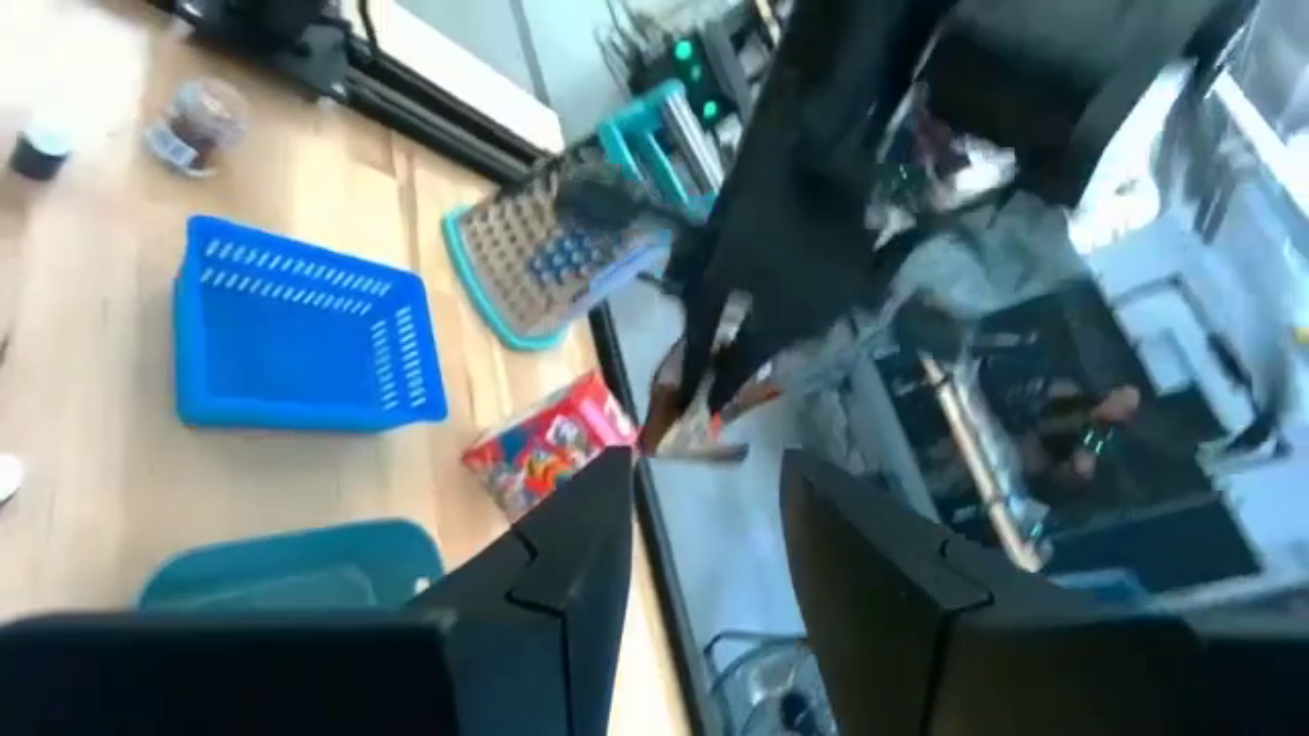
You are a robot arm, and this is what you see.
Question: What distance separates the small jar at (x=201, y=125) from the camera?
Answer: It's 0.400 m away.

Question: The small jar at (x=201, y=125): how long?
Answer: About 0.062 m, I think.

